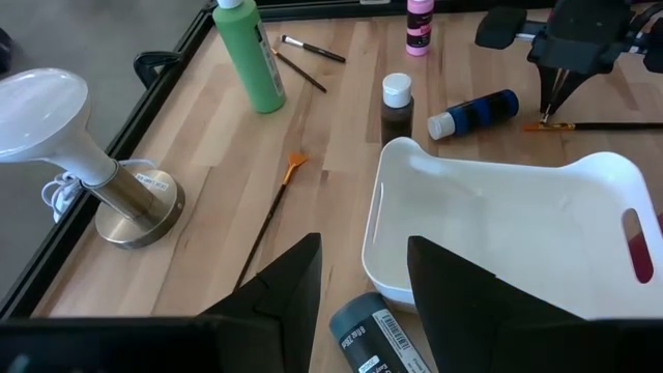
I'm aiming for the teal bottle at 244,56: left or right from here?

left

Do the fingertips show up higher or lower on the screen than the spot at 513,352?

higher

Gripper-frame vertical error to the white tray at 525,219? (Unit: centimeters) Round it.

8 down

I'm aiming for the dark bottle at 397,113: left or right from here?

right

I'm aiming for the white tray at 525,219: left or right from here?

right

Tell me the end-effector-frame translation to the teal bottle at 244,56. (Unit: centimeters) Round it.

12 to the left, then 7 up, then 32 forward

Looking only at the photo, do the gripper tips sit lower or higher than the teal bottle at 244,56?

lower

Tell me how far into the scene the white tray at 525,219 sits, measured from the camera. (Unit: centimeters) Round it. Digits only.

32

